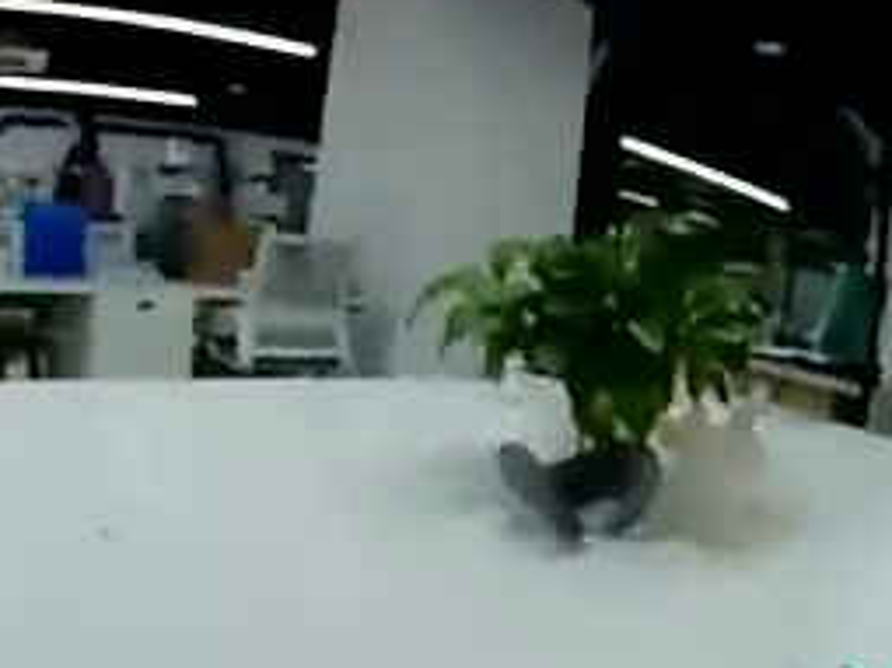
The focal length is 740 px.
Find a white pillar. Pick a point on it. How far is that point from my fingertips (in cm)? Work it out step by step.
Where the fingertips would meet: pixel (385, 660), depth ≈ 12.4 cm
White pillar: pixel (466, 57), depth ≈ 299.6 cm
Forward = object depth − fingertip depth = 299.6 − 12.4 = 287.2 cm
Right of the fingertips ≈ 29.5 cm
Down from the fingertips ≈ -142.3 cm
Distance = √(forward² + right² + down²) = √(287.2² + 29.5² + (-142.3)²) = 321.9 cm
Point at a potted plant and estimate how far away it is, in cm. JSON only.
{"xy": [634, 316], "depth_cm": 70.1}
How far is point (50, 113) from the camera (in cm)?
423.7
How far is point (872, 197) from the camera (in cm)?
175.1
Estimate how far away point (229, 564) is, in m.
0.56
